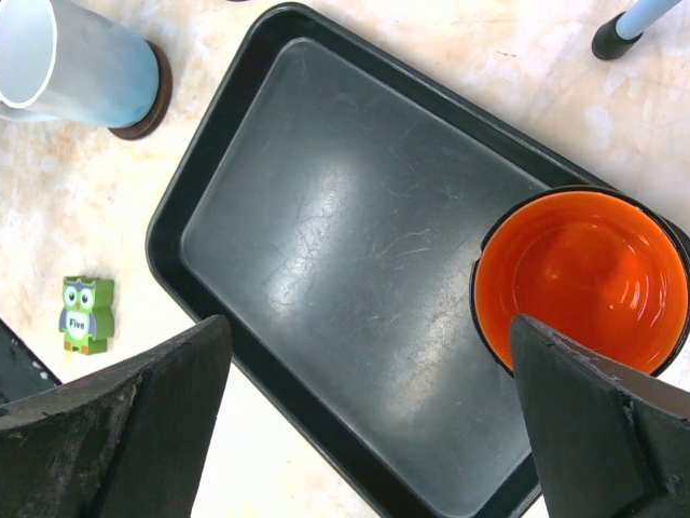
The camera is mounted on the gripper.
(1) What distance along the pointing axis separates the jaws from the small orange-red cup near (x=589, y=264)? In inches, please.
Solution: around 3 in
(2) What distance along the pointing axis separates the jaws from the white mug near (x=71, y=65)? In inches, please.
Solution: around 10 in
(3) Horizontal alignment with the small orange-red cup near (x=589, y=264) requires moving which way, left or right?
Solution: right
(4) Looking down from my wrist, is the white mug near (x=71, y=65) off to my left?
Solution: yes
